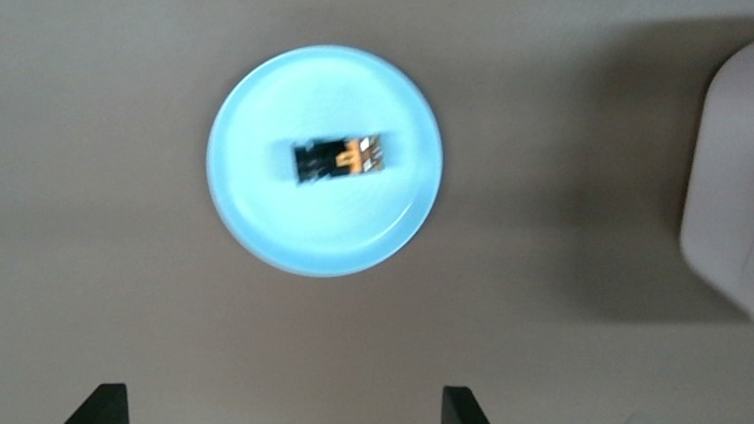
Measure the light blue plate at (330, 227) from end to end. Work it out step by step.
Real span: about 18.8 cm
Edges: (208, 161), (440, 161)
Span in pixels = 440 - 208 = 232 px
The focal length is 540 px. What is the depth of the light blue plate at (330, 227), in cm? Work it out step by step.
Distance = focal length * real span / span in pixels = 540 * 18.8 / 232 = 43.8 cm
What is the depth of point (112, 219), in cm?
46.7
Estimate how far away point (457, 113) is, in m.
0.430
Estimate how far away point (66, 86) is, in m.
0.433
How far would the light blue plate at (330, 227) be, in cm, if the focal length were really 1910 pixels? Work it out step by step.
Distance = focal length * real span / span in pixels = 1910 * 18.8 / 232 = 154.8 cm
